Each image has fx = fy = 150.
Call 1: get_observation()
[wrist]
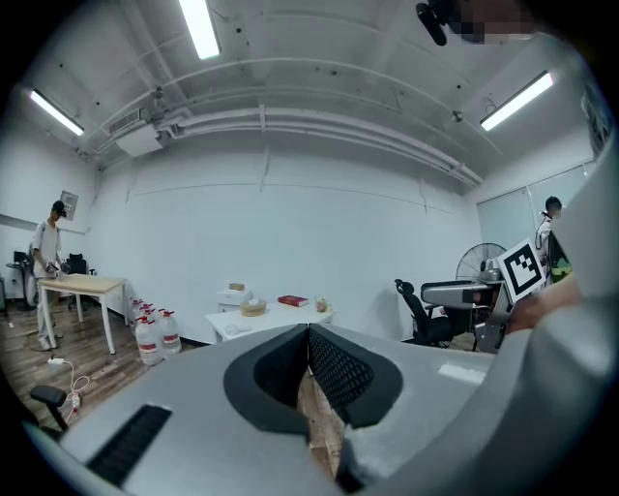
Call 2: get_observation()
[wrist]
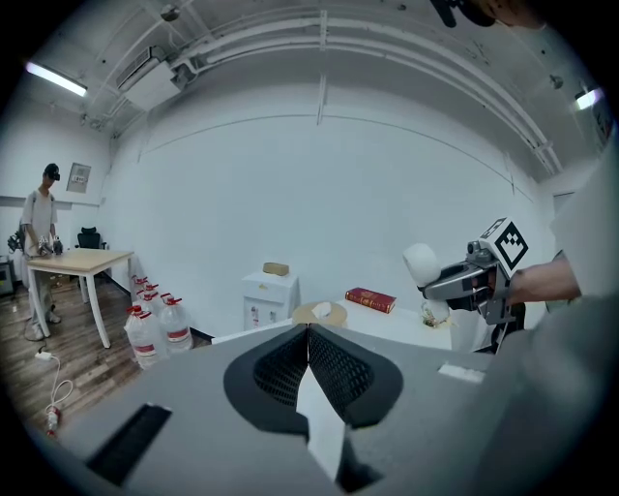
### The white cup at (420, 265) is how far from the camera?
0.6 ft

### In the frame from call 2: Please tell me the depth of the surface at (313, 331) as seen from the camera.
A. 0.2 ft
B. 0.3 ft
B

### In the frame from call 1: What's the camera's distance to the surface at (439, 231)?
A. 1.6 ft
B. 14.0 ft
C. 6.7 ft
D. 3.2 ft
C

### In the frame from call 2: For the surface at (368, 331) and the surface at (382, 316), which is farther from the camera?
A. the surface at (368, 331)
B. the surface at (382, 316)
B

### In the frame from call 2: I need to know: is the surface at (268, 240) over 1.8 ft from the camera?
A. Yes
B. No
A

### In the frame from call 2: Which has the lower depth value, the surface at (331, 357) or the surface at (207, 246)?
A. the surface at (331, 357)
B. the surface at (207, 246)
A

